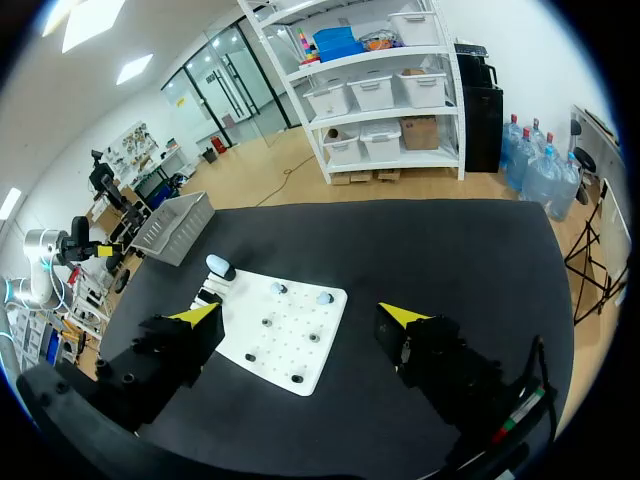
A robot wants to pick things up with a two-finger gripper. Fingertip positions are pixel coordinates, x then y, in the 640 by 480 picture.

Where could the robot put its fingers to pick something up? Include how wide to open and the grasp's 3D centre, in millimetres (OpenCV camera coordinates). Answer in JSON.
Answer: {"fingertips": [[217, 281], [229, 260]], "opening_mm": 49, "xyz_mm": [-159, 72, 378]}

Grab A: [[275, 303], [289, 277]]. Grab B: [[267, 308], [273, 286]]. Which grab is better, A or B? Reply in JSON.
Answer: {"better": "A", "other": "slips"}

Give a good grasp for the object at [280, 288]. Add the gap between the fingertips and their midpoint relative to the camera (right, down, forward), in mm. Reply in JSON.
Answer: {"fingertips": [[273, 299], [284, 280]], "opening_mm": 36, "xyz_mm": [-44, 90, 329]}

